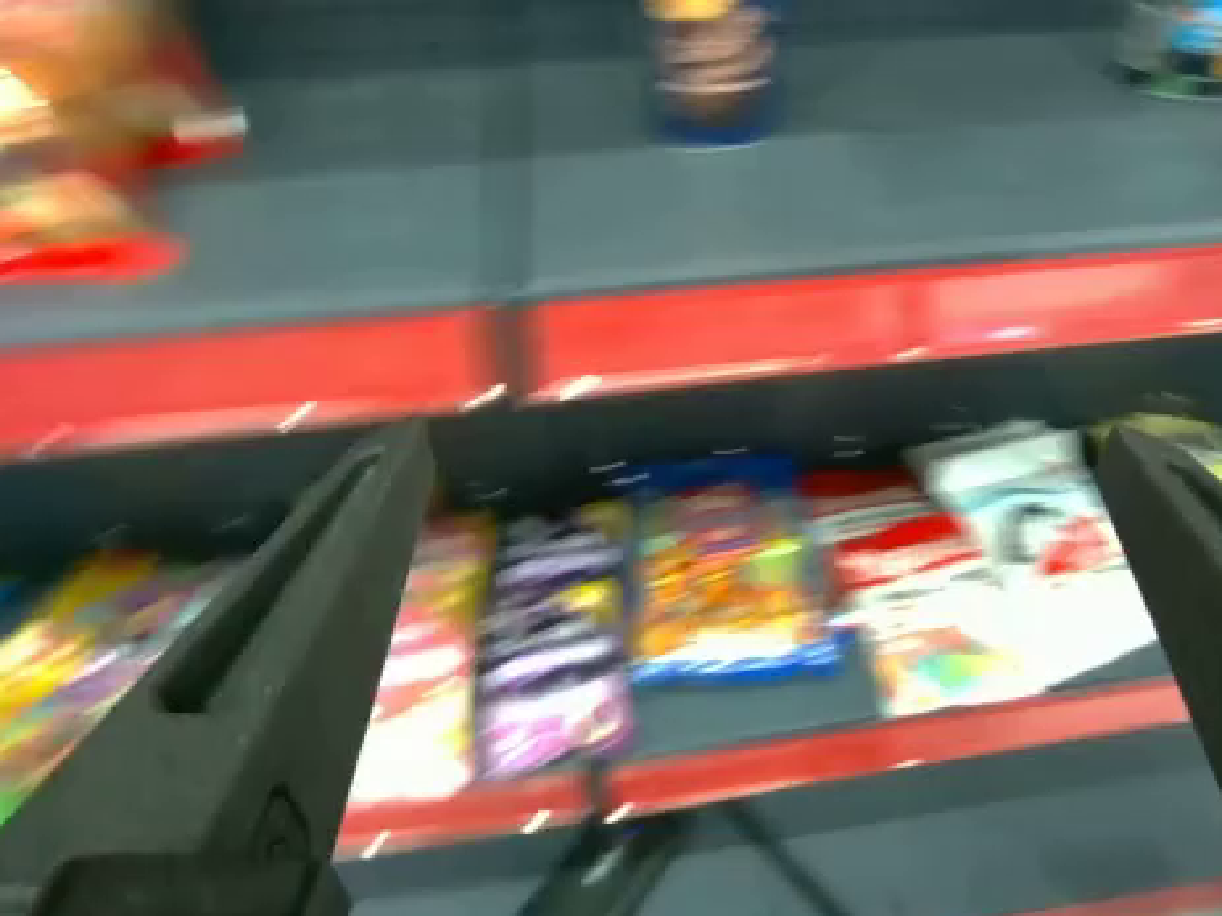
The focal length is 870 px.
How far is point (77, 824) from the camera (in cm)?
6.7
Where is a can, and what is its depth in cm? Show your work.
Position in the image: (740, 69)
Opposite edges: (655, 73), (777, 73)
Span in the image = 777 - 655 = 122 px
Actual span: about 6.5 cm
Depth = focal length * actual span / span in the image = 870 * 6.5 / 122 = 46.4 cm
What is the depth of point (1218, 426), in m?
0.873
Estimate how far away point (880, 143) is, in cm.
47.2
